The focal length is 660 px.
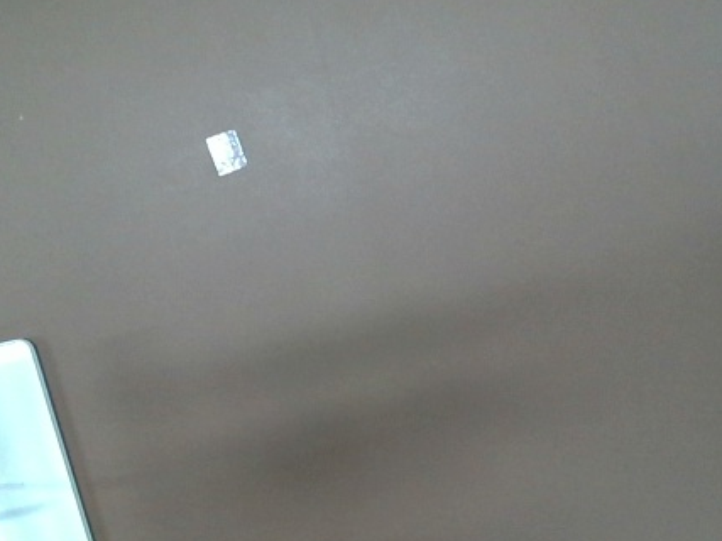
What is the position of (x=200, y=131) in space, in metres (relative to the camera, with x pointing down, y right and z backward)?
(-0.107, -0.125, -0.514)

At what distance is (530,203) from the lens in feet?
1.742

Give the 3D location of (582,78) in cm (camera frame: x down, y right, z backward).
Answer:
(-14.7, 17.0, -52.3)

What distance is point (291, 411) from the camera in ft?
1.766

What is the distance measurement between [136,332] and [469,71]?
1.096 feet

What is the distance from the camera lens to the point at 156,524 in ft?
1.778

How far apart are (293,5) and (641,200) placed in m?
0.311

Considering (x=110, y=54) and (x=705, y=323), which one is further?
(x=705, y=323)

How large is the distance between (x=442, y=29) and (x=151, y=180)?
25.2 cm

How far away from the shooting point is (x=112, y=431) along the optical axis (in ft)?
1.749

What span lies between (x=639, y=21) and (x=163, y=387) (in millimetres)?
473

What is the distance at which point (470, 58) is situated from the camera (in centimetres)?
51.8

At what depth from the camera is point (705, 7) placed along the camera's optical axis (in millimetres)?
522

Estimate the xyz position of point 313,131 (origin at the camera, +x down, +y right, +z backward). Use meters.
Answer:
(-0.107, -0.037, -0.518)

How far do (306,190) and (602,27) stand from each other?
257mm

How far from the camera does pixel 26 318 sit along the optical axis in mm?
521

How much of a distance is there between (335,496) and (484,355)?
0.570 ft

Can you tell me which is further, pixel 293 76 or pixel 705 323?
pixel 705 323

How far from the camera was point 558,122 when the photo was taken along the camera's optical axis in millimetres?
526

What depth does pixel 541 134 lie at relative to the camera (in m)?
0.526
